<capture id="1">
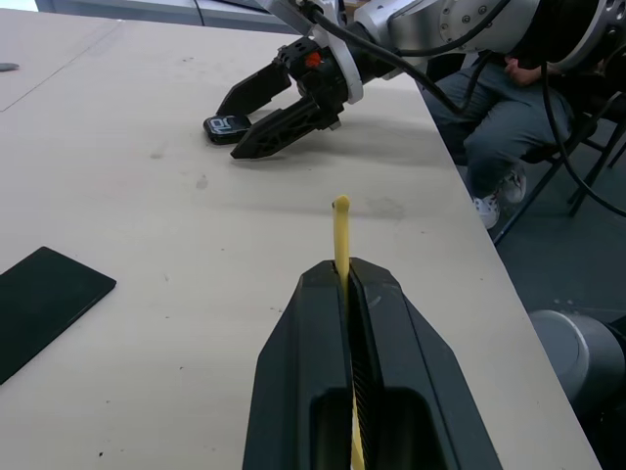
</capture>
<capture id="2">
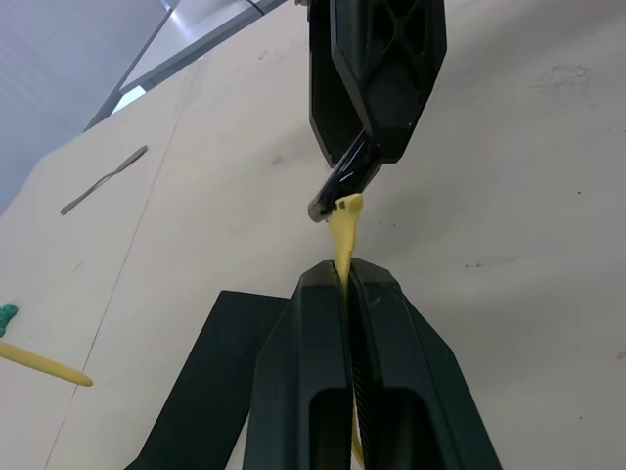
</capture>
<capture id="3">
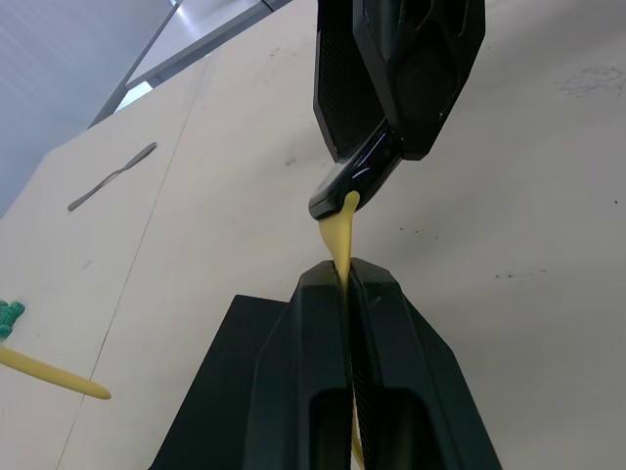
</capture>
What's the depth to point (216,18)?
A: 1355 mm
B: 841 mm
B
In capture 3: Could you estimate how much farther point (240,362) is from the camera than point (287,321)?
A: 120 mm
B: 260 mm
A
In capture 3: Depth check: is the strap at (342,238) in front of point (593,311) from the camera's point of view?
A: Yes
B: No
A
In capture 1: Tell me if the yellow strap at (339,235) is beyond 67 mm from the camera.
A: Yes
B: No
A
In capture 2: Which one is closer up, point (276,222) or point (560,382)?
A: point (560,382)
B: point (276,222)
A
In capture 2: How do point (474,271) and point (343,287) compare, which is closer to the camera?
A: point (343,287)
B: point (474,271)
A
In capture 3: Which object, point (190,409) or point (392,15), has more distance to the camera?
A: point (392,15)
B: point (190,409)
B
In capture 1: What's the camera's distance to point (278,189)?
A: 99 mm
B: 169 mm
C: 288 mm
C
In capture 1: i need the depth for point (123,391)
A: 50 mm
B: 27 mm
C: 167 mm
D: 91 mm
C
